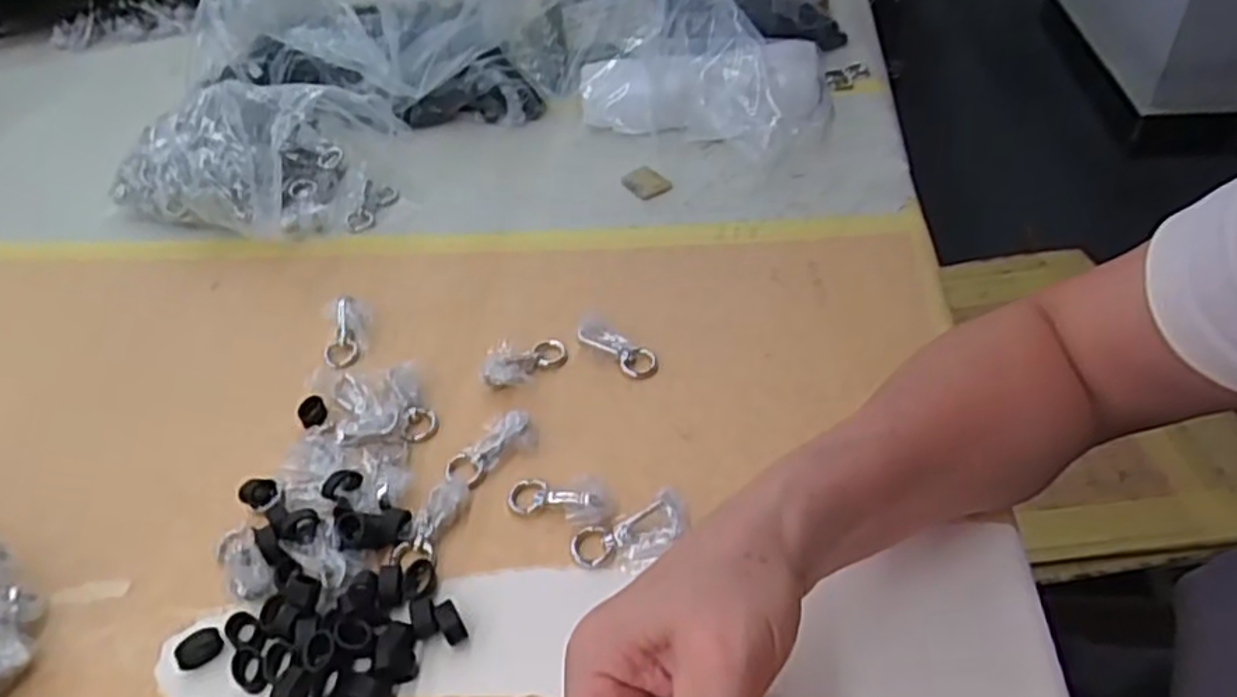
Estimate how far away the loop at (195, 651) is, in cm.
38.0
